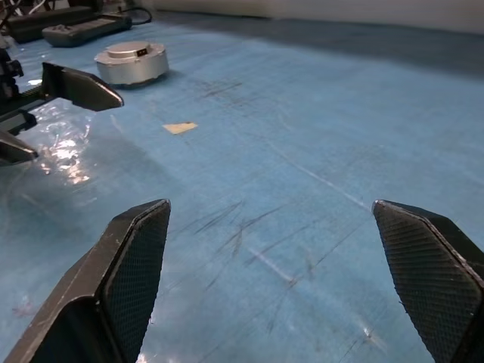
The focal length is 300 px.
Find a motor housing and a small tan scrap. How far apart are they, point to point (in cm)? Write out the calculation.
Motor housing: pixel (131, 62), depth ≈ 35.8 cm
Small tan scrap: pixel (180, 127), depth ≈ 27.8 cm
Gap across the image ≈ 12.2 cm
Depth gap = 35.8 - 27.8 = 8.0 cm
Total distance = sqrt(gap across the image^2 + depth gap^2) = sqrt(12.2^2 + 8.0^2) = 14.6 cm
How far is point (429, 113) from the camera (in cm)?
25.7
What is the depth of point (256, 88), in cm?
33.3
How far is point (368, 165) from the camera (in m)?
0.21
